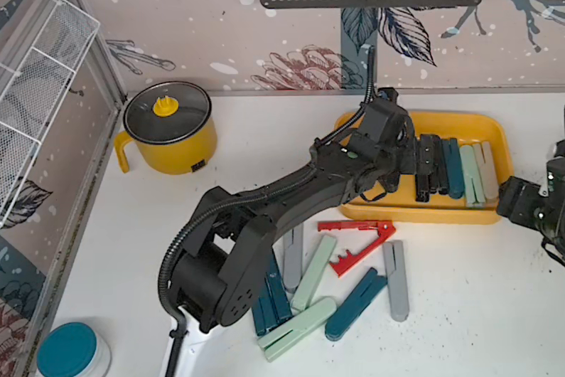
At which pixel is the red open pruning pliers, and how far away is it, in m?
(345, 264), 0.940 m
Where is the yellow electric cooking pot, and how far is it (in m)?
(173, 131), 1.100 m
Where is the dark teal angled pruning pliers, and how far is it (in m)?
(370, 288), 0.903 m
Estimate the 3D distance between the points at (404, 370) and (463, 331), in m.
0.121
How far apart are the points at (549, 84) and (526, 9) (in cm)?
23.6
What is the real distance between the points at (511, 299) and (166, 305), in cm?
62.2
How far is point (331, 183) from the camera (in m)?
0.661
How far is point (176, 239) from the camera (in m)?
0.491
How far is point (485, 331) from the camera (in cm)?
87.8
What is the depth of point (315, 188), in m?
0.656
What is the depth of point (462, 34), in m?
1.165
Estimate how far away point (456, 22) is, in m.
1.144
